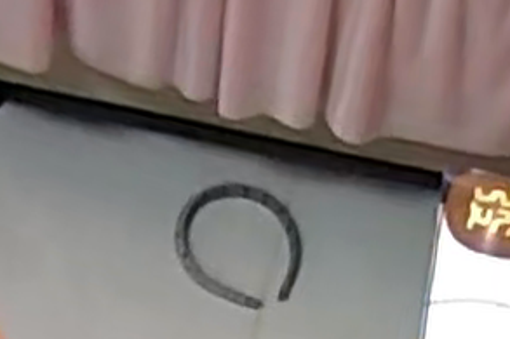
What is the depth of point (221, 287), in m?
1.32
